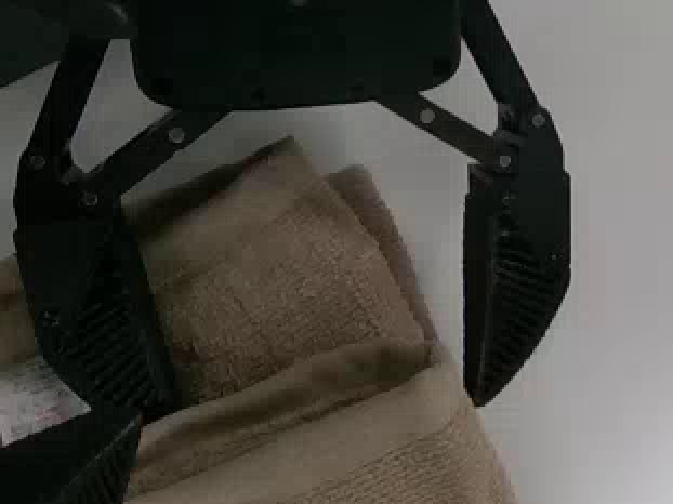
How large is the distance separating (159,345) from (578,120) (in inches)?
7.84

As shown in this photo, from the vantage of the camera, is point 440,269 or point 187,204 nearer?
point 187,204

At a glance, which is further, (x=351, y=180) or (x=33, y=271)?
(x=351, y=180)

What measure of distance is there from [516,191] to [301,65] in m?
0.074

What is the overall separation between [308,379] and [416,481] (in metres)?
0.043

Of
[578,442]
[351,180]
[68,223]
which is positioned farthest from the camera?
[578,442]

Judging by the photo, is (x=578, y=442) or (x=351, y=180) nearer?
(x=351, y=180)

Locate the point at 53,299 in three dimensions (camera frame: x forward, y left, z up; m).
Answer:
(0.236, 0.073, -0.012)

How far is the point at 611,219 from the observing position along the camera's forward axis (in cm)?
35.2

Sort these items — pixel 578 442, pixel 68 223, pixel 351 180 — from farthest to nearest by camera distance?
pixel 578 442
pixel 351 180
pixel 68 223

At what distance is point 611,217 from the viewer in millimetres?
353

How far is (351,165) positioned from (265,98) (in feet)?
0.263

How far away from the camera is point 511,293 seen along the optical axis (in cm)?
25.7

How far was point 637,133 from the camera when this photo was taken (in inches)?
14.28

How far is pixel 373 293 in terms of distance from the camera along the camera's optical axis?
0.263 meters

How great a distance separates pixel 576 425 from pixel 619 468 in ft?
0.092

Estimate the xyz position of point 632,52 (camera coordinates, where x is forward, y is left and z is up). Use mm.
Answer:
(366, -133, 90)

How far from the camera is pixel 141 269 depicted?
0.825 feet

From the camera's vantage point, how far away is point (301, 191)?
0.860ft

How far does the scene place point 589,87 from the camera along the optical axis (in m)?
0.356

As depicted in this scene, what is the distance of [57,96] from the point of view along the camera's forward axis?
23.1 cm

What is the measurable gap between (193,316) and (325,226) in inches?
1.89

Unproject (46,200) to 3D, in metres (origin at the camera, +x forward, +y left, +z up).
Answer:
(0.232, 0.074, 0.014)
